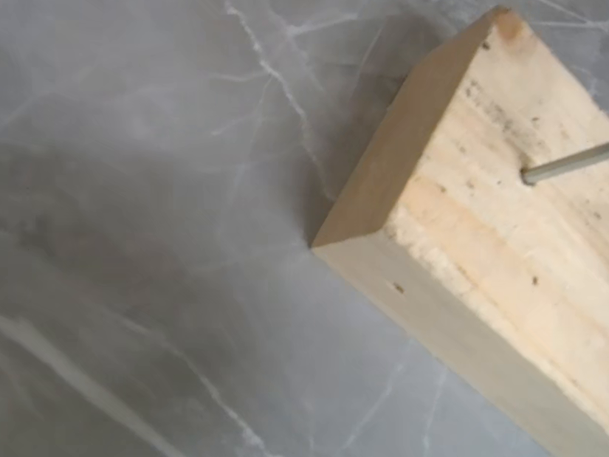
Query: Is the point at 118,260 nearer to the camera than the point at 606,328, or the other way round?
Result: point at 118,260
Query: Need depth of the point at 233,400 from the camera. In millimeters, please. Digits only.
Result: 140
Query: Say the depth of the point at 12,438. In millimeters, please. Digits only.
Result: 113
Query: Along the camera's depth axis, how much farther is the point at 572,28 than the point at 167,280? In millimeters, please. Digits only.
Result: 96
